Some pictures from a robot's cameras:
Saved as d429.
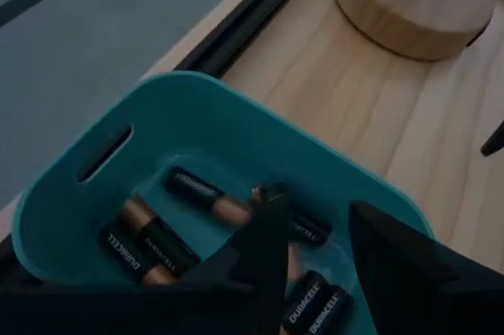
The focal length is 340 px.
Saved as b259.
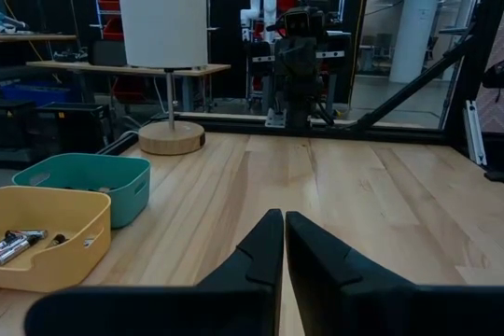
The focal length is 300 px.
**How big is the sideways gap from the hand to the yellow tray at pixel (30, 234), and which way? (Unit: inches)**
10.6 left

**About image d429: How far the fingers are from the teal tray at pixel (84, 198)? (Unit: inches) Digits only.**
4.1

